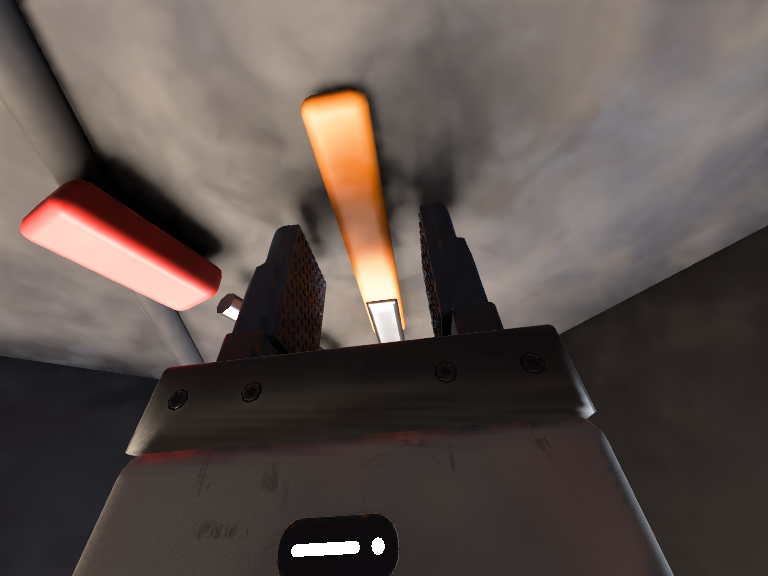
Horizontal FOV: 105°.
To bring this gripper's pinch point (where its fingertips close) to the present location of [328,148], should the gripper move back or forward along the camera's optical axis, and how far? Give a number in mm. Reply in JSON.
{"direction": "back", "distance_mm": 31}

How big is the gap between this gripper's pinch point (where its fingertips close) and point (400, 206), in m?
0.024

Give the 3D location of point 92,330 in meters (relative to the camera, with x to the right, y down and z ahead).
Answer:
(-0.192, 0.028, 0.193)

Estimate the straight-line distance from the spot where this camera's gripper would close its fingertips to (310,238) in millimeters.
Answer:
31

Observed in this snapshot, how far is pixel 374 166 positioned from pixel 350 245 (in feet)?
0.125

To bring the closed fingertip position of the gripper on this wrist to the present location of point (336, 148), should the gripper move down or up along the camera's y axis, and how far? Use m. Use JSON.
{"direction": "up", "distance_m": 0.030}

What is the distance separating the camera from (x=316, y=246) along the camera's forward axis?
5.70 inches

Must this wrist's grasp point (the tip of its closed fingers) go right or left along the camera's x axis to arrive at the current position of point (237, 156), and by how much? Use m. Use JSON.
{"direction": "left", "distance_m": 0.047}

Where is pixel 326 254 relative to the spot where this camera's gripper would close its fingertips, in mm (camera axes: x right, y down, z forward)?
(-22, 0, 19)

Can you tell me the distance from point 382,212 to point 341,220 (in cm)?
1.7

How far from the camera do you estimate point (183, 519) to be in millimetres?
51

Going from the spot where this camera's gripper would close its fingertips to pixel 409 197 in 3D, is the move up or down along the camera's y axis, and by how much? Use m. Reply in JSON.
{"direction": "up", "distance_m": 0.022}

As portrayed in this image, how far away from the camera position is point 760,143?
0.372 ft

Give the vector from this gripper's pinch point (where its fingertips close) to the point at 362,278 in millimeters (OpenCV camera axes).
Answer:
(-3, 12, 19)

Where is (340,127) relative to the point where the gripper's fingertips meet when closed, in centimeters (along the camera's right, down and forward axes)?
(-0.6, -3.4, -3.6)

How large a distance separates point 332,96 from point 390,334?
0.440ft

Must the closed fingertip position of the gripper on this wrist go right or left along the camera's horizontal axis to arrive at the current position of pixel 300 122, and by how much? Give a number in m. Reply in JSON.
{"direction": "left", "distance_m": 0.021}

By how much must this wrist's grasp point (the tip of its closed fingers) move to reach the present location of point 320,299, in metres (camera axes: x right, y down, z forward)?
(-0.021, 0.022, 0.001)

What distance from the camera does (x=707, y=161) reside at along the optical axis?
4.65 inches

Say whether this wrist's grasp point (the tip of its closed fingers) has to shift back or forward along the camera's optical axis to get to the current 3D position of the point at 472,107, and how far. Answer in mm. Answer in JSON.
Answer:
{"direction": "back", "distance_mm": 30}
